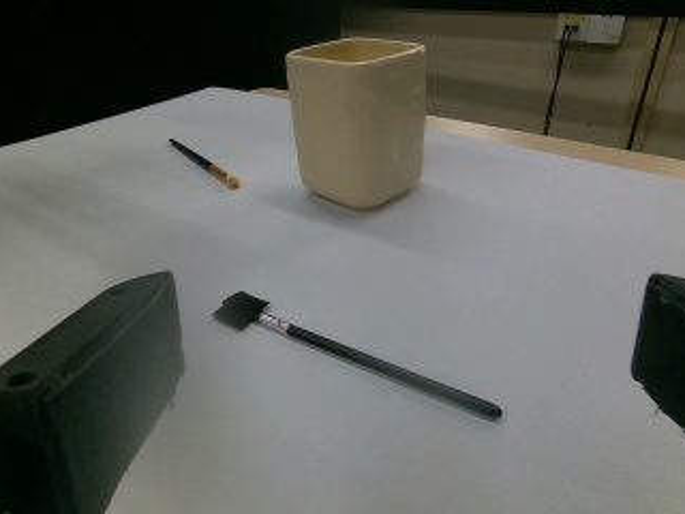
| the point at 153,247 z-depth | 13.3 in |
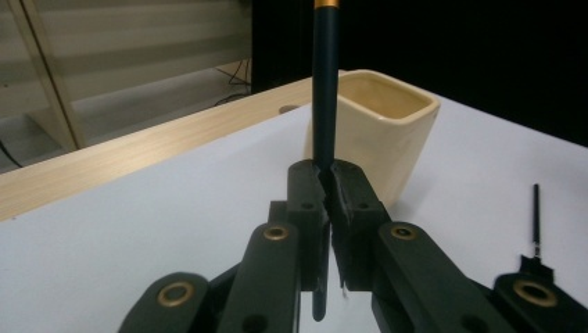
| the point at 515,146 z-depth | 17.2 in |
